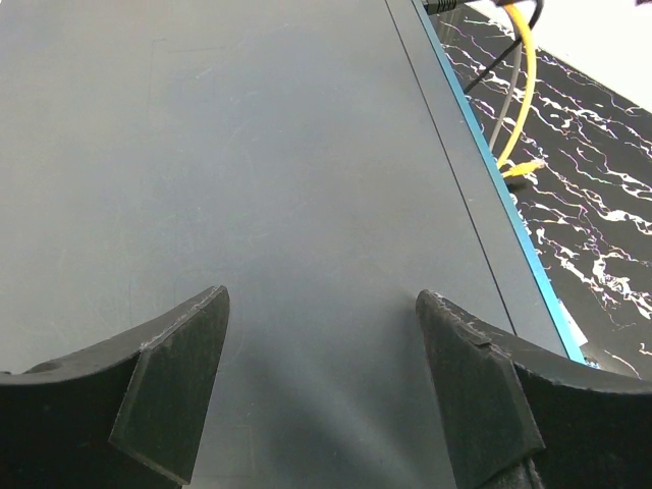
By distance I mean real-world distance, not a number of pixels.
Input: How far would I have to move to get from point <93, 88> to point <237, 186> in a straight line?
Output: 4.9 inches
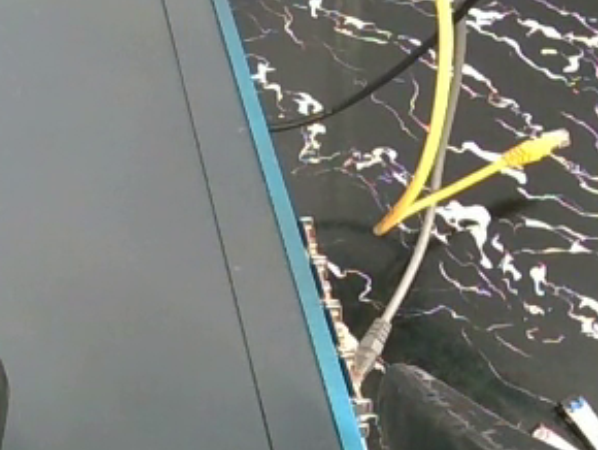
Input: How far would I have to move to get from point <17, 54> to point <229, 387> in a straight line?
Output: 5.6 inches
